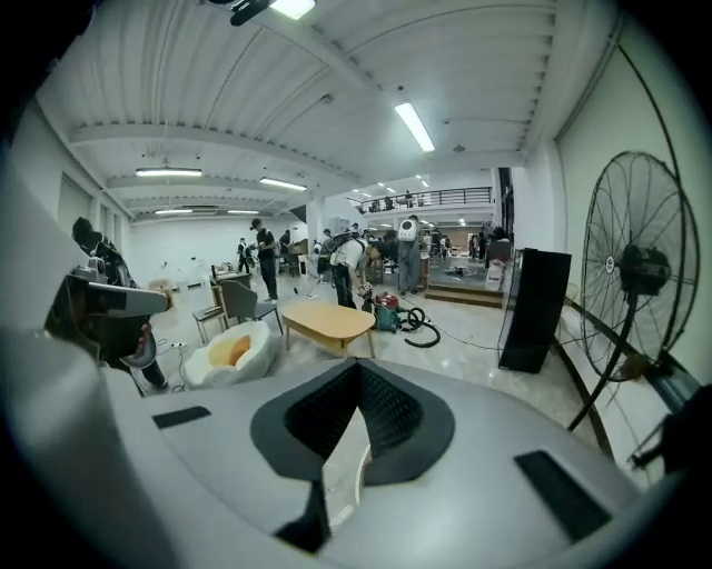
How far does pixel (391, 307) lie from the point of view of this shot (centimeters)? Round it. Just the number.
200
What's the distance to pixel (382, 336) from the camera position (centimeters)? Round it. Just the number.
196
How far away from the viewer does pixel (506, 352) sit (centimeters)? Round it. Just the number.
112
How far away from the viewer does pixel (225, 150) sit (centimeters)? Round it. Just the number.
202
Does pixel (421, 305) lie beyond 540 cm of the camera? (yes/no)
No.
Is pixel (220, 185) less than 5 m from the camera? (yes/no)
Yes.
